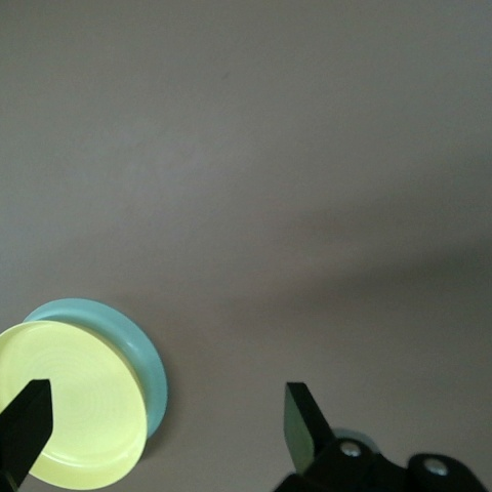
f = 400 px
sideways and up-down gripper shift to the yellow plate at pixel (64, 416):
left by 5.1 in, down by 5.8 in
the yellow plate at pixel (64, 416) observed depth:
16.4 in
